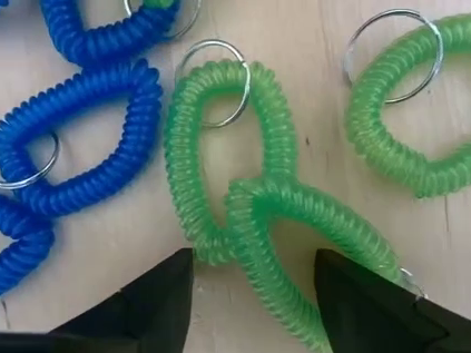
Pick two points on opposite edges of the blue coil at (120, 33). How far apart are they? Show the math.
True size ≈ 3.4 cm
Endpoints: (50, 33), (164, 33)
Apparent size = 164 − 50 = 114 px
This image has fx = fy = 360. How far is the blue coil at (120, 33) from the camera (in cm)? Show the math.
Depth = focal length × true size ÷ apparent size = 360 × 3.4 ÷ 114 = 10.7 cm
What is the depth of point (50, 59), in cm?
11.5
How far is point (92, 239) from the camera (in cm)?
11.5
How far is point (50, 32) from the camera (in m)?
0.11
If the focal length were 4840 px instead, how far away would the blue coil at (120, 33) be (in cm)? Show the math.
Depth = focal length × true size ÷ apparent size = 4840 × 3.4 ÷ 114 = 144.4 cm
